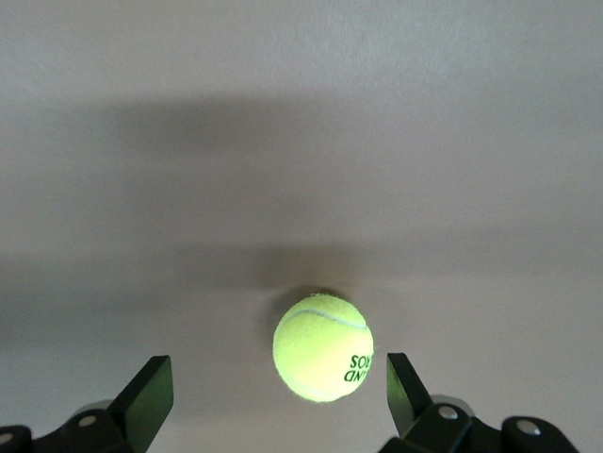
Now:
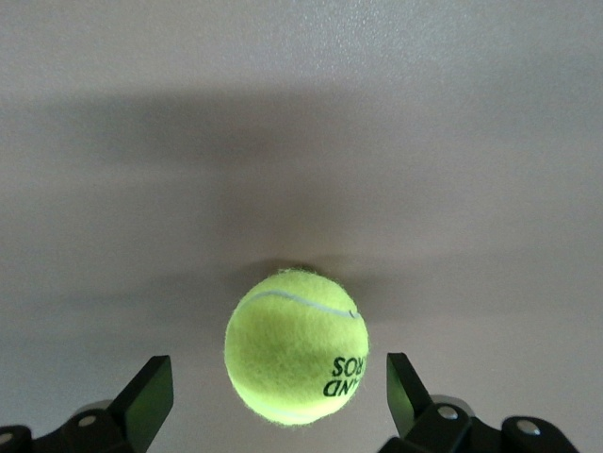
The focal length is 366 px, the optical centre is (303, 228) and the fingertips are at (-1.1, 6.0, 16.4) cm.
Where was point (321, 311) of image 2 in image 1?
[343, 324]
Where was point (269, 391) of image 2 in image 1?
[307, 377]
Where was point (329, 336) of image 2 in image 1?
[348, 341]
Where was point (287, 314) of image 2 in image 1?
[320, 326]
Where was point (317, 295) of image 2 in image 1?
[339, 313]
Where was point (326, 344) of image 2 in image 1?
[346, 347]
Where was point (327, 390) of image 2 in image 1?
[346, 377]
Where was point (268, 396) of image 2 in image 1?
[304, 382]
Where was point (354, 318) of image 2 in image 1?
[364, 329]
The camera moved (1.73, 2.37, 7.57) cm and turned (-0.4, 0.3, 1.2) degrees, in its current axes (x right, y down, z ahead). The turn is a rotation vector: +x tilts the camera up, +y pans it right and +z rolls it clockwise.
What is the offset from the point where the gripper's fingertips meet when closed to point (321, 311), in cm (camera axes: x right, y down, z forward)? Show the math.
Match in image 1: (343, 324)
Lens distortion: small
With the camera's turn undone = (343, 324) rotated by (0.4, -0.3, -1.2) degrees = (343, 320)
Disparity in x = 343 - 321 = 22 px
Pixels from centre = 343 - 303 = 40 px
Depth = (focal length * move right - pixels from centre * move ahead) / disparity = (366 * 1.73 - 40 * 7.57) / 22 = (633.18 - 302.8) / 22 = 330.38 / 22 = 15.0 cm
Right of the camera = (x - centre x) * depth / focal length = (321 - 303) * 15.0 / 366 = 0.7 cm
Down from the camera = (y - centre y) * depth / focal length = (311 - 228) * 15.0 / 366 = 3.4 cm
From the fingertips = (right, down, depth) - fingertips = (0.7, 3.4, 15.0) - (-1.1, 6.0, 16.4) = (1.8, -2.6, -1.4) cm
Would closing now pinch that exact spot? no
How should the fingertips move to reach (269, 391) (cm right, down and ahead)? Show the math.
Match in image 1: (307, 377)
Lens distortion: small
With the camera's turn undone = (307, 377) rotated by (0.4, -0.3, -1.2) degrees = (308, 374)
Disparity in x = 308 - 269 = 39 px
Pixels from centre = 308 - 303 = 5 px
Depth = (focal length * move right - pixels from centre * move ahead) / disparity = (366 * 1.73 - 5 * 7.57) / 39 = (633.18 - 37.85) / 39 = 595.33 / 39 = 15.3 cm
Right of the camera = (x - centre x) * depth / focal length = (269 - 303) * 15.3 / 366 = -1.4 cm
Down from the camera = (y - centre y) * depth / focal length = (391 - 228) * 15.3 / 366 = 6.8 cm
From the fingertips = (right, down, depth) - fingertips = (-1.4, 6.8, 15.3) - (-1.1, 6.0, 16.4) = (-0.3, 0.8, -1.1) cm
Would closing now pinch that exact spot? yes
